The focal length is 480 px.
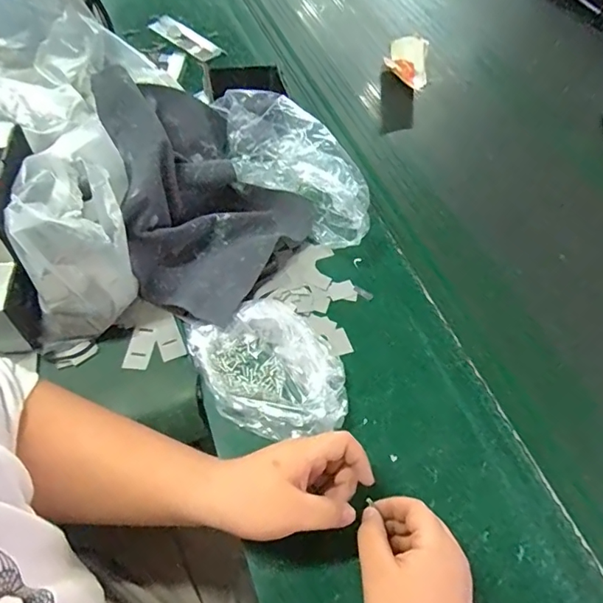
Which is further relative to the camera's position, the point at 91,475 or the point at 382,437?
the point at 382,437

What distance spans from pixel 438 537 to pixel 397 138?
0.62 m

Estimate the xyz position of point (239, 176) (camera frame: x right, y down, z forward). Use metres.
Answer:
(-0.081, -0.165, 0.629)

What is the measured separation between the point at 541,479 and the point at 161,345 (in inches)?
15.66

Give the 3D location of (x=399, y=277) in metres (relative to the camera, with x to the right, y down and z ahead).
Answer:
(0.121, -0.030, 0.592)

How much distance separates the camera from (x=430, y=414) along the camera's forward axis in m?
0.49

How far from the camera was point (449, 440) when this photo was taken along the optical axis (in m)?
0.47

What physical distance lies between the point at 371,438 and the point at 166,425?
0.659ft

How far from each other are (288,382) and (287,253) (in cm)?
18.1

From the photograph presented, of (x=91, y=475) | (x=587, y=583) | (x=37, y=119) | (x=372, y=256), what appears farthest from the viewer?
(x=372, y=256)

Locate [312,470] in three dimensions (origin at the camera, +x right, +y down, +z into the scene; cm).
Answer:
(0.9, 13.6, 38.2)

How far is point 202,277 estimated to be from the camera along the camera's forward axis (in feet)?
1.75

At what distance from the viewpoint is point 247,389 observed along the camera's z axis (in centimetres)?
48.5

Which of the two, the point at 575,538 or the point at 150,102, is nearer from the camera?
the point at 575,538

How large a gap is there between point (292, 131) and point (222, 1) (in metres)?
0.56

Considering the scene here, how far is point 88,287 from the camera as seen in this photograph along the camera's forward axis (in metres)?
0.46

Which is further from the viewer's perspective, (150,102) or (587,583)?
(150,102)

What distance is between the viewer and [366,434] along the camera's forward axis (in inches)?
18.66

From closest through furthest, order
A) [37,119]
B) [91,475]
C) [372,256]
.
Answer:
[91,475], [37,119], [372,256]

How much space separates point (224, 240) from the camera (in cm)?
59.4

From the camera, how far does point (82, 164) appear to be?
44.8cm

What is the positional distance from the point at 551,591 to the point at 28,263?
1.780ft

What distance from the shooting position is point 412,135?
80.4cm
